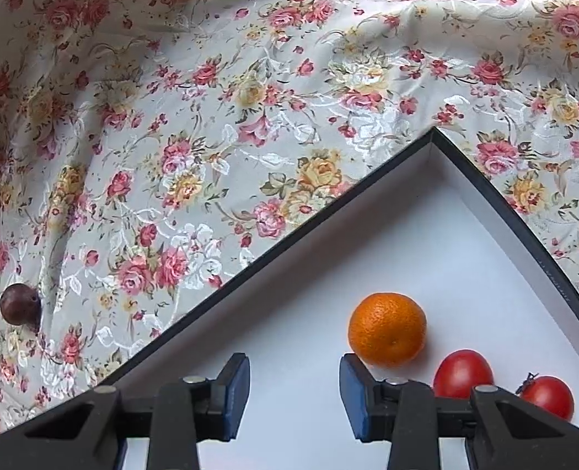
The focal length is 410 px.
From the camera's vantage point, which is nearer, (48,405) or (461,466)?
(461,466)

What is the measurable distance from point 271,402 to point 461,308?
125 millimetres

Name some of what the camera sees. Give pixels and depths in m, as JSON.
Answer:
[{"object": "box", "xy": [477, 243], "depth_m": 0.226}]

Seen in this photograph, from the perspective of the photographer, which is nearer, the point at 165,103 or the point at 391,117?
the point at 391,117

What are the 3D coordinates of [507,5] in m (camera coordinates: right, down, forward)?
(0.147, -0.160, 0.221)

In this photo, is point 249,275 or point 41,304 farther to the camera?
point 41,304

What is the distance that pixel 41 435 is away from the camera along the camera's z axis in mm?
64

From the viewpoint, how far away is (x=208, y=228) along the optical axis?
0.273m

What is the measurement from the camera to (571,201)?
0.718ft

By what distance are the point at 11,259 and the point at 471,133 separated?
395 mm

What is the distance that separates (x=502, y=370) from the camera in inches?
8.02

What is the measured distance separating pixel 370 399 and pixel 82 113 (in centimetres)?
33.7

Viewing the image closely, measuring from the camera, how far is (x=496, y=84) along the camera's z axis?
0.251 metres

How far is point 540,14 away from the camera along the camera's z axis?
211mm

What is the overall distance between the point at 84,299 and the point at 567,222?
34.5 cm

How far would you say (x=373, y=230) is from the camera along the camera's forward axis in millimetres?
242

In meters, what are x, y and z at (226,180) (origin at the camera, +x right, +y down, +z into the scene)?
(-0.043, -0.038, 0.279)

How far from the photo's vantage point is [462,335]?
21.5 centimetres
